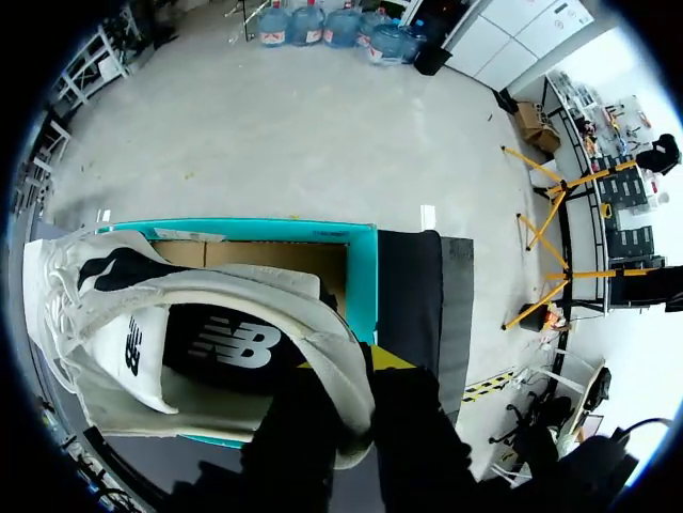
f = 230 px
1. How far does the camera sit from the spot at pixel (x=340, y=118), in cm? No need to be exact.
~121cm
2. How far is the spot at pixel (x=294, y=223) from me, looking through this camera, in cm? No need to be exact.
~22cm
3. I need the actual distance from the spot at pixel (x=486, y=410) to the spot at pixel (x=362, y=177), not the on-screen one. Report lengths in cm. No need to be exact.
~206cm
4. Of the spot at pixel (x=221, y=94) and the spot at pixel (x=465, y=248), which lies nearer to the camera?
the spot at pixel (x=465, y=248)
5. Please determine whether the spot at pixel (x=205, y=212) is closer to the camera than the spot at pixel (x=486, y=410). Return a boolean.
true
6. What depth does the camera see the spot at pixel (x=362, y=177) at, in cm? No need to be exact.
~122cm
